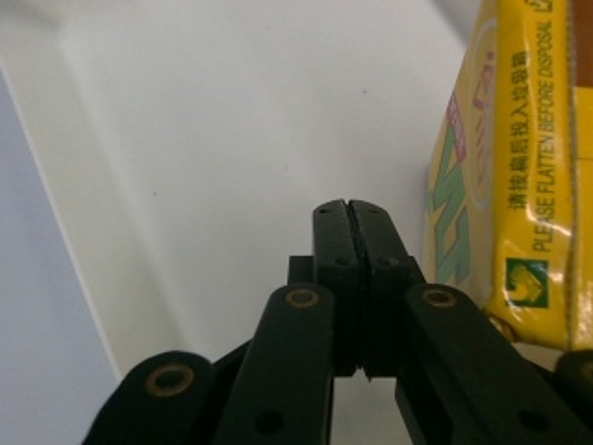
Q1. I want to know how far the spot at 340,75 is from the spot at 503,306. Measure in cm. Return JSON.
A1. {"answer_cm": 14.0}

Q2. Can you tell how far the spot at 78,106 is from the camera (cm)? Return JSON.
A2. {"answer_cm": 20.9}

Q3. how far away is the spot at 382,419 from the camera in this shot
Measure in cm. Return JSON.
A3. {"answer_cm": 15.2}

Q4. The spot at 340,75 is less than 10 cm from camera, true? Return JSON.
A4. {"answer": false}

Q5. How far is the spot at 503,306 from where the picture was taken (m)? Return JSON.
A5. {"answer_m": 0.068}

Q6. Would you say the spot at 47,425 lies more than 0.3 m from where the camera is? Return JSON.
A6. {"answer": false}

